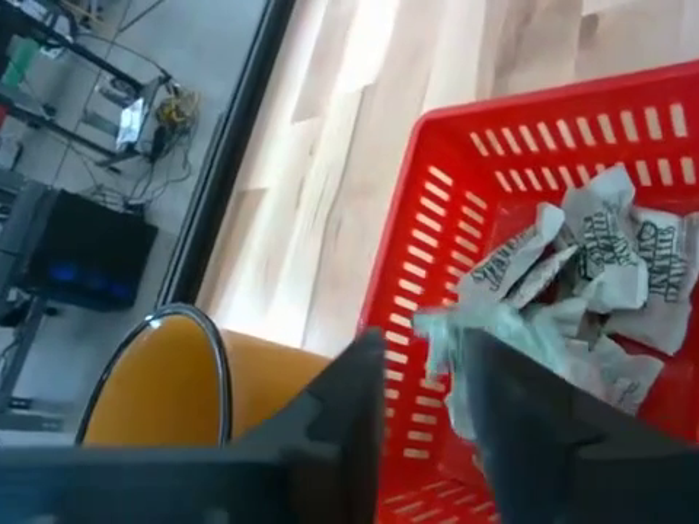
(1) How far in front of the end effector tip, along its axis, is the red basket located at (597, 277)?
a: 53 millimetres
b: 21 millimetres
c: 13 millimetres
d: 34 millimetres
Solution: a
(2) Tell me whether the red basket located at (597, 277) is left or right of the end effector.
a: left
b: right
Solution: b
